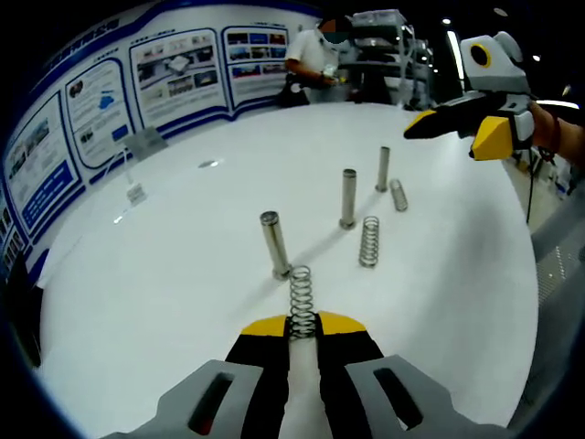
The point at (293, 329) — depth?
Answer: 112 millimetres.
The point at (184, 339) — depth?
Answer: 109 millimetres.
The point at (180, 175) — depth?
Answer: 366 millimetres.
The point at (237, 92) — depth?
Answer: 1799 millimetres.
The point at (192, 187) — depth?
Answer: 305 millimetres.
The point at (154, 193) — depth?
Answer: 317 millimetres.
